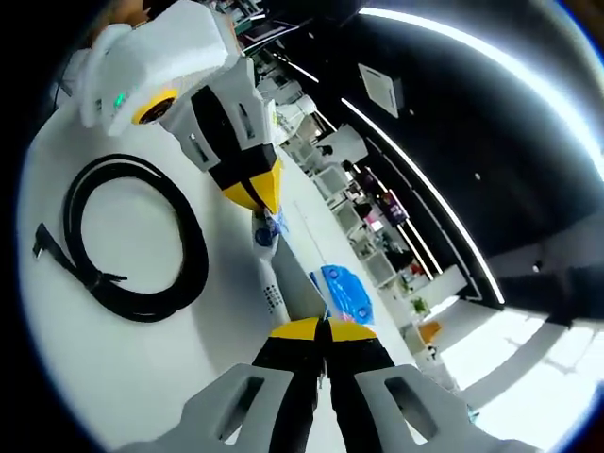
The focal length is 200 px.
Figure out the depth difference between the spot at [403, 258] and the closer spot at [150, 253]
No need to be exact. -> Approximately 103 inches
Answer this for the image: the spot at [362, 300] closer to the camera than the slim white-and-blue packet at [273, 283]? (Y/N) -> N
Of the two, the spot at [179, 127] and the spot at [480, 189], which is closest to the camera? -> The spot at [179, 127]
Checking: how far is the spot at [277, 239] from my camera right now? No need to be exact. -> Approximately 7 inches
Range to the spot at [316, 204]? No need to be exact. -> Approximately 34 inches
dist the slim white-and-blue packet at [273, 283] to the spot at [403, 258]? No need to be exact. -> Approximately 113 inches
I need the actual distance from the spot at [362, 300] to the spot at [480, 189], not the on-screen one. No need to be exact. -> Approximately 134 inches
